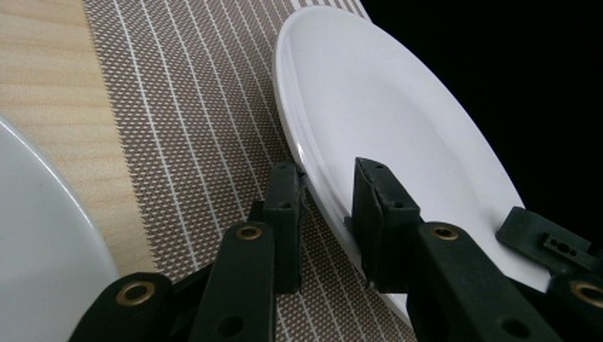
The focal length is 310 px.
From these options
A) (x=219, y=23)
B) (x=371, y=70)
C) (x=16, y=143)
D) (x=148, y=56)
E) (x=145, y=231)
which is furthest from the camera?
(x=371, y=70)

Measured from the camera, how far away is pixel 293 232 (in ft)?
0.24

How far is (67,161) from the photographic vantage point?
0.10 meters

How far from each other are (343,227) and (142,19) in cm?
13.1

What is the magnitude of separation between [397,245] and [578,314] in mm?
33

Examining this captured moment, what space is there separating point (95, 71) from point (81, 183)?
46mm

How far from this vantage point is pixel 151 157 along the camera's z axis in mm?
115

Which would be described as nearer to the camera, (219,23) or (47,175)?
(47,175)

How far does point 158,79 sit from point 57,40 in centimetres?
3.5

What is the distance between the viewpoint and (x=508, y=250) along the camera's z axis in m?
0.19

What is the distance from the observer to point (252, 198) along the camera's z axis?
0.446 ft

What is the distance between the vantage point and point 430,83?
0.761 ft

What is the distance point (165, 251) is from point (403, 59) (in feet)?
0.65

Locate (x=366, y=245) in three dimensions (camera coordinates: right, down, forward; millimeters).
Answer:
(18, 21, 85)

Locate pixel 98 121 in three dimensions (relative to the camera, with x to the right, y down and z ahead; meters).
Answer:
(-0.072, -0.017, 0.108)

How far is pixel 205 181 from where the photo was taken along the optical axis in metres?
0.12

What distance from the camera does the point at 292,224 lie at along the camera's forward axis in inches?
2.85

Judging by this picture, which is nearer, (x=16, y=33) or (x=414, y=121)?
(x=16, y=33)

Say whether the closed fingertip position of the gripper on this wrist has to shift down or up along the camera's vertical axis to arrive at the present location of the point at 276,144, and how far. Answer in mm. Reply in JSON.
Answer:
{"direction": "up", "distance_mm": 21}

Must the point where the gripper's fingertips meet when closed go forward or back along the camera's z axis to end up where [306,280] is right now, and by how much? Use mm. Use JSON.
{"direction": "forward", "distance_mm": 22}

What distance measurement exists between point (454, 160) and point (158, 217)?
0.20 m

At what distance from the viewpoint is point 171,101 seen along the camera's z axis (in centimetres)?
13.1

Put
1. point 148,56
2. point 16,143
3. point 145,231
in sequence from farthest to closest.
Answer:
point 148,56 → point 145,231 → point 16,143

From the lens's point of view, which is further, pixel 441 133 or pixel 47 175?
pixel 441 133

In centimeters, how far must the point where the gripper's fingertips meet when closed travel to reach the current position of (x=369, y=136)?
7.8

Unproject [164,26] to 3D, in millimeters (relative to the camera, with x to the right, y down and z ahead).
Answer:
(-66, -70, 148)

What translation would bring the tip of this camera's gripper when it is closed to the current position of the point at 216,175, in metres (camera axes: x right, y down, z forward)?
(-0.045, -0.005, 0.016)
